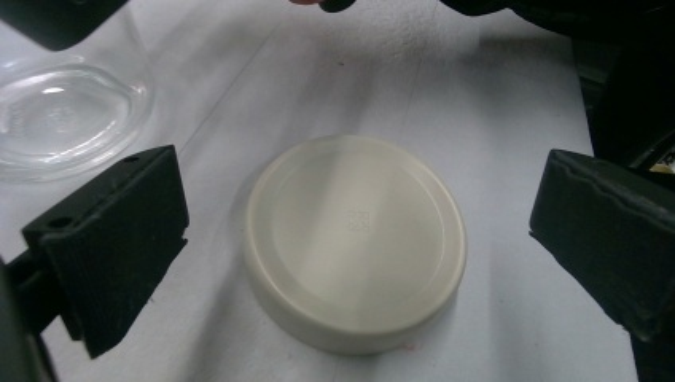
[request] What's the depth of the surface at (483, 354) in this frame?
(A) 125 millimeters
(B) 209 millimeters
(C) 349 millimeters
(D) 583 millimeters
[reply] A
[request] Pick the nearer of the surface at (535, 171) and the surface at (459, 40).
(A) the surface at (535, 171)
(B) the surface at (459, 40)
[reply] A
[request] Need the farther of the surface at (94, 102) and the surface at (164, 245) from the camera.
(A) the surface at (94, 102)
(B) the surface at (164, 245)
[reply] A
[request] Which is at a greater distance from the camera, the surface at (161, 70) or the surface at (594, 360)?
(A) the surface at (594, 360)
(B) the surface at (161, 70)
[reply] B
[request] Please give distance of the surface at (161, 70) from the surface at (483, 354).
(A) 127 millimeters
(B) 199 millimeters
[reply] B
